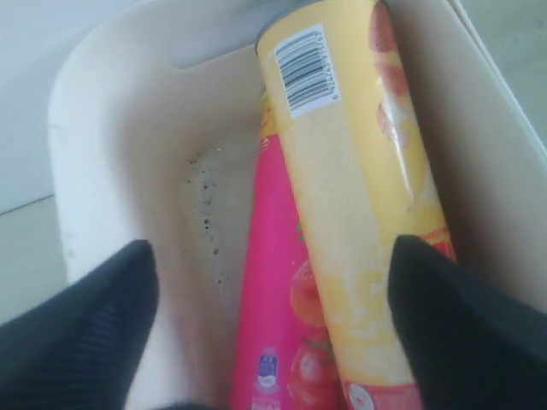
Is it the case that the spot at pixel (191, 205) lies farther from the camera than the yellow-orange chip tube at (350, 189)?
yes

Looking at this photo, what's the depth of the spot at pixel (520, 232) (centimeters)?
Roughly 16.4 cm.

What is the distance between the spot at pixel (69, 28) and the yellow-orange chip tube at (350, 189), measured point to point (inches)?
I get 6.2 in.

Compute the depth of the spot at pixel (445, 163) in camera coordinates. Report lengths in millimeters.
Roughly 202 mm.

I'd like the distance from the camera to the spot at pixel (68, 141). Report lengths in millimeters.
Roughly 209 mm.

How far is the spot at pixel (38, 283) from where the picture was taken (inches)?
Its depth is about 13.9 in.

